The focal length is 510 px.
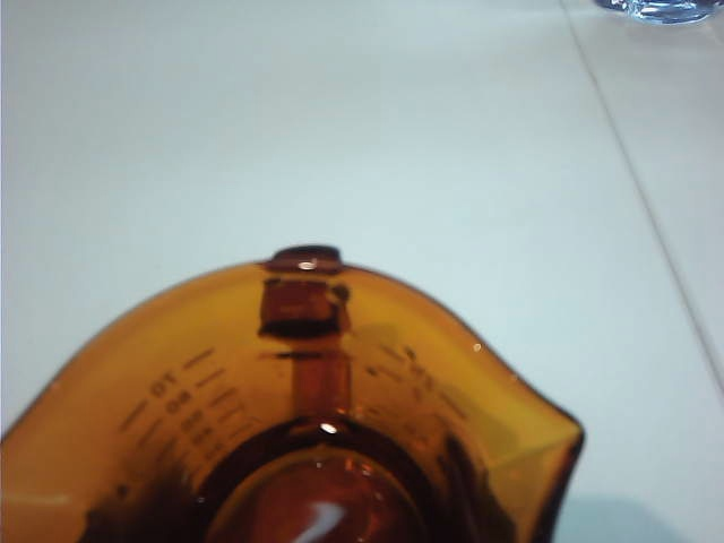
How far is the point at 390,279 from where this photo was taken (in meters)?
0.150

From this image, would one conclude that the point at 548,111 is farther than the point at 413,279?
Yes

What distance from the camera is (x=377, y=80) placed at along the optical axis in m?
0.220

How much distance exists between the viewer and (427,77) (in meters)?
0.218

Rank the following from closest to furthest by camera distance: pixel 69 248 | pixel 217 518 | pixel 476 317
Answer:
pixel 217 518 < pixel 476 317 < pixel 69 248

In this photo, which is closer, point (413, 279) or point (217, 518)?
point (217, 518)

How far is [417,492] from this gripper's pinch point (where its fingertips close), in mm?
20

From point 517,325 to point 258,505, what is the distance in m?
0.076

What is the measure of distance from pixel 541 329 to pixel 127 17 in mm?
282

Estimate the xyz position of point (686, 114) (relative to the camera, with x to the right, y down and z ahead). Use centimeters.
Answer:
(11.4, -5.6, 18.6)

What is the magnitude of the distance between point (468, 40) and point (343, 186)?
0.358ft

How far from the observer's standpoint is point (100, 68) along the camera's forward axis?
0.824 feet

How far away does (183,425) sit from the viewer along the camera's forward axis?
0.082 m

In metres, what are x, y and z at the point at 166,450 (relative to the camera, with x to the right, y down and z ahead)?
(-0.031, 0.028, 0.080)

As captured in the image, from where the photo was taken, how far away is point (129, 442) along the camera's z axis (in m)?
0.072

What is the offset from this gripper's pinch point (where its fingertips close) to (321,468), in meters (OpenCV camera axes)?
(-0.001, 0.004, 0.012)

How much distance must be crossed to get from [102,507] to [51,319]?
107mm

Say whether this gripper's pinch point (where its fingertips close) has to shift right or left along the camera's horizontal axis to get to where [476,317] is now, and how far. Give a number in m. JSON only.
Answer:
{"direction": "right", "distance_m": 0.038}

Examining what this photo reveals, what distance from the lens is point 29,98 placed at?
238 millimetres

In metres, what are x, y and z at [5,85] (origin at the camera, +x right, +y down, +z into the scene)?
(-0.177, -0.090, 0.250)

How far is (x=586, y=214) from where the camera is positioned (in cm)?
15.9

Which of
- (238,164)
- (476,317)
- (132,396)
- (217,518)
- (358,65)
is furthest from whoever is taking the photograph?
(358,65)

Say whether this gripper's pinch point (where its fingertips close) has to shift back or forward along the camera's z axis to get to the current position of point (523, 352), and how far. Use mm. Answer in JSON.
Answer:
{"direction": "forward", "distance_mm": 35}

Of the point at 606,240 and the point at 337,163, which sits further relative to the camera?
the point at 337,163

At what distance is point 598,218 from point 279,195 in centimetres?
10.4

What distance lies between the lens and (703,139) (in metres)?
0.177

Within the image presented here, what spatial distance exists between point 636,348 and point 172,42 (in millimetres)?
251
